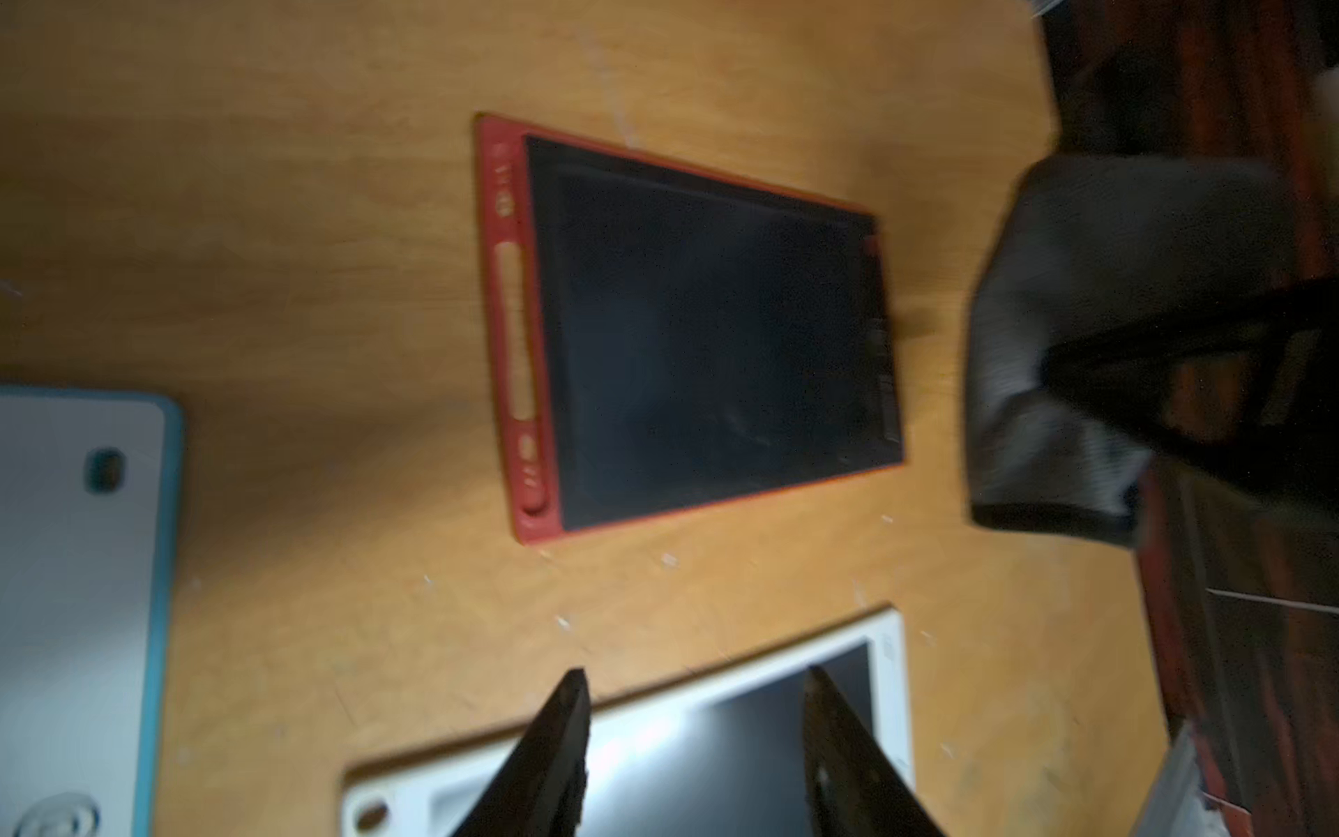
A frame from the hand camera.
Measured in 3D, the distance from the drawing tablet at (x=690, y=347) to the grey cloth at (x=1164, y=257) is 18 cm.
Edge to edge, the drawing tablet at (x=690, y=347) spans 14 cm.
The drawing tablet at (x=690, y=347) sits 21 cm from the camera.
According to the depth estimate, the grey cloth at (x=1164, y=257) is 17 cm from the camera.
